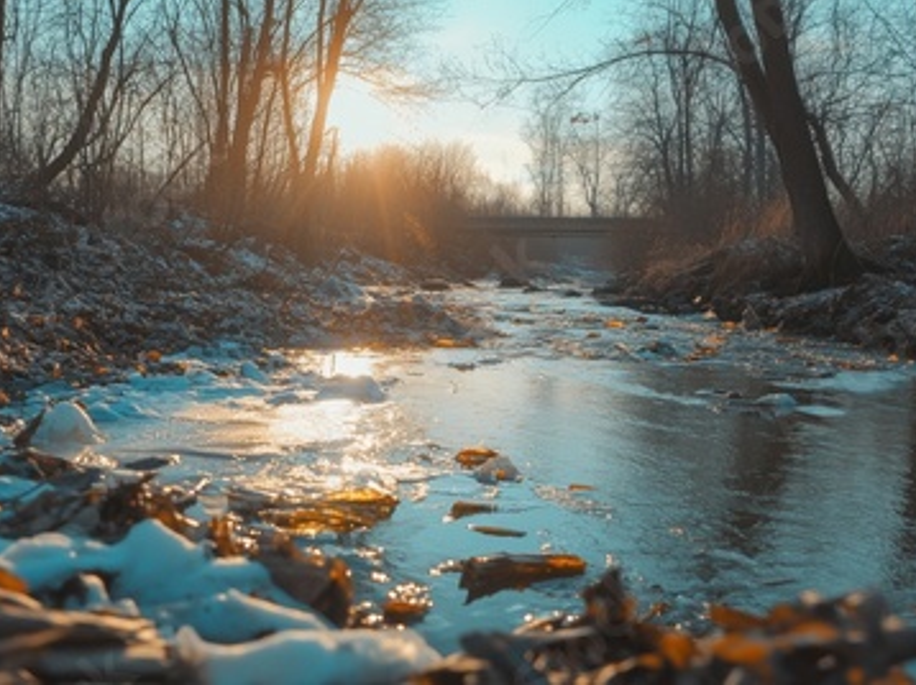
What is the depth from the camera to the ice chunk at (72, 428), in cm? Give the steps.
Opposite edges: (30, 438), (104, 438)
Real size across the view ≈ 27.0 cm
Size in the image = 104 − 30 = 74 px
Focal length ≈ 910 px
Depth = focal length × real size / size in the image = 910 × 27.0 / 74 = 332.0 cm
